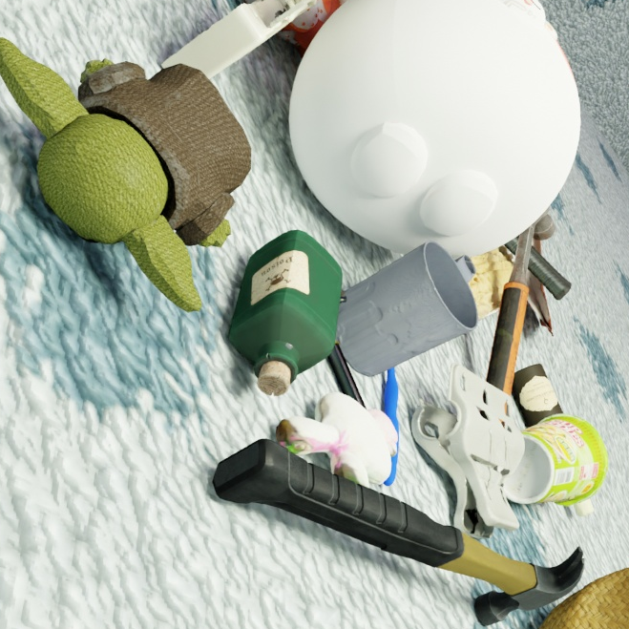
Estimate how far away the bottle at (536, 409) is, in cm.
104.2
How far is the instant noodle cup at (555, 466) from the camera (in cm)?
91.4
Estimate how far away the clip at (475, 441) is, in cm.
80.9
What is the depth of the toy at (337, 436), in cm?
63.6
